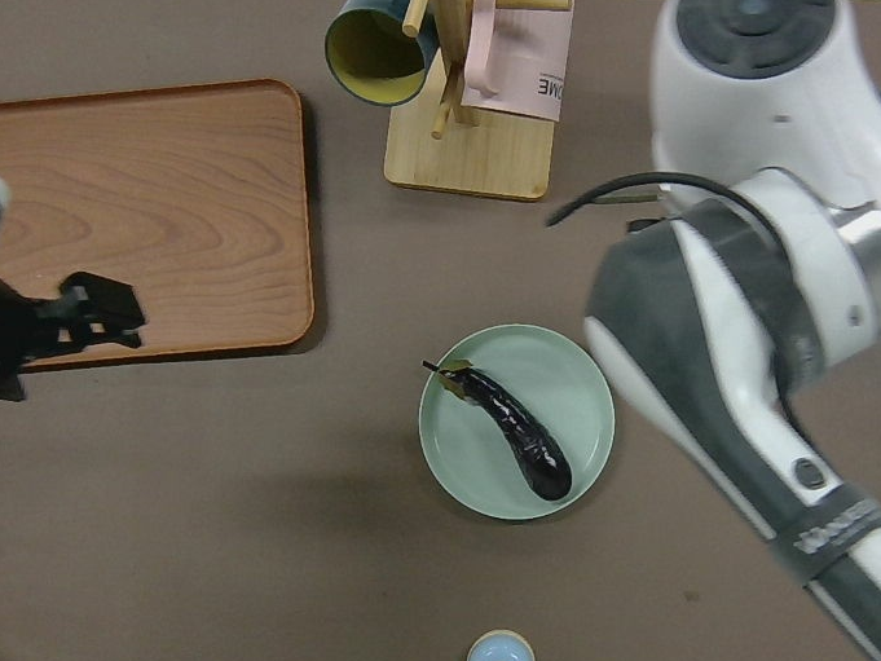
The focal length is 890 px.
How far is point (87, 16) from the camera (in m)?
0.88
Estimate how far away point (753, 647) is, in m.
0.84
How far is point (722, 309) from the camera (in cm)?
38.3
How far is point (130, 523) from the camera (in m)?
0.84
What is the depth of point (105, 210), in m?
0.86
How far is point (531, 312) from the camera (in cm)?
85.8
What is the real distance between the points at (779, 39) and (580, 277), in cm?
49.5
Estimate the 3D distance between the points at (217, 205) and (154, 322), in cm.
12.9
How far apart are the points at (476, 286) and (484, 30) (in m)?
0.26
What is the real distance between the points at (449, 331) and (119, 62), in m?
0.43
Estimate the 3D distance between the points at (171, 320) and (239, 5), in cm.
32.2
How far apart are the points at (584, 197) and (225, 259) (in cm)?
35.3
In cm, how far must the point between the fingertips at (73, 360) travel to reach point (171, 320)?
22.3
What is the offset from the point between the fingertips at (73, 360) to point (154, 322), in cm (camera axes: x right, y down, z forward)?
-3.5, -4.5, 21.8
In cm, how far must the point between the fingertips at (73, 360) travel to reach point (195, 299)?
23.0
